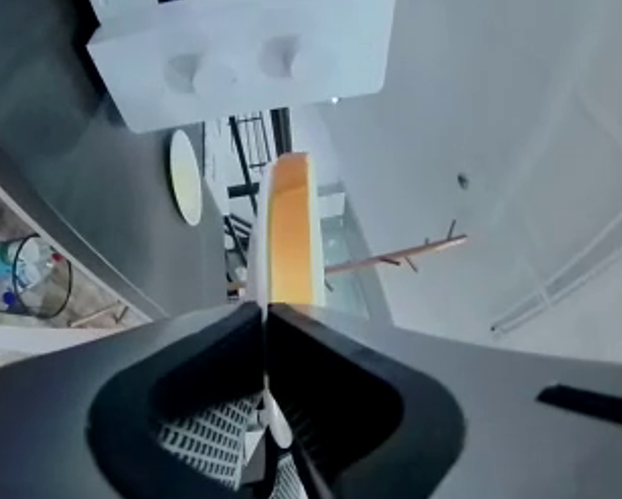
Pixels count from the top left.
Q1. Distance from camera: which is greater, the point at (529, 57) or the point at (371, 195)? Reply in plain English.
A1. I'd go with the point at (371, 195).

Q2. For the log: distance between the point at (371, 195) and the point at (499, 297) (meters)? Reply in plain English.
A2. Around 2.40 m, point to point.

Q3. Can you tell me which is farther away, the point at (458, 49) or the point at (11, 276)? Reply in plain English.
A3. My answer is the point at (458, 49).

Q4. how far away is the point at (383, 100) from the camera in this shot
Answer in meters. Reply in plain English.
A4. It's about 4.49 m away.

